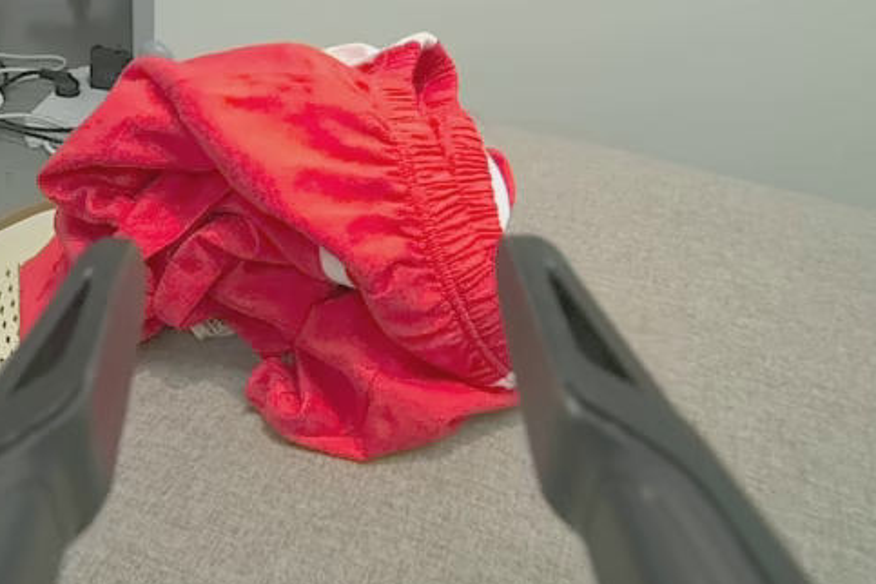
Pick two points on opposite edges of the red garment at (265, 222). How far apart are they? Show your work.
Real size ≈ 12.8 cm
Edges: (257, 47), (276, 431)
Size in the image = √((276 − 257)² + (431 − 47)²) = 384 px
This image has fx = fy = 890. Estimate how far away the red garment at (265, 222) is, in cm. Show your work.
Distance = focal length × real size / size in the image = 890 × 12.8 / 384 = 29.7 cm
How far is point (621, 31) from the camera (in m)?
0.776
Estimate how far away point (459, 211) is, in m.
0.285
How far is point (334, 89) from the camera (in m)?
0.294
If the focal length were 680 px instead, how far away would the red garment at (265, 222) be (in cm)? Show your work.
Distance = focal length × real size / size in the image = 680 × 12.8 / 384 = 22.7 cm
